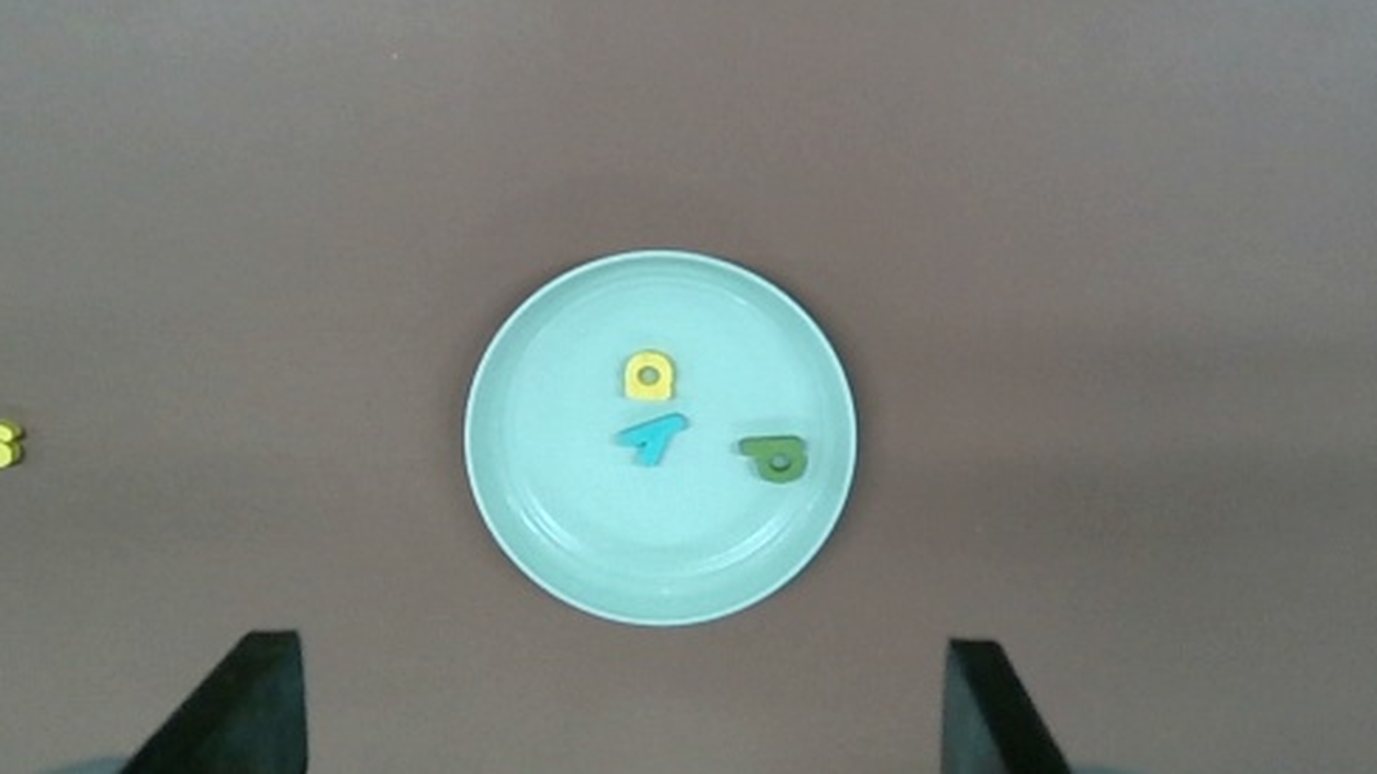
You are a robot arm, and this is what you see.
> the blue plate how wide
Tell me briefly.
Something like 0.198 meters.
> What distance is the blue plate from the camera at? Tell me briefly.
Approximately 0.569 meters.
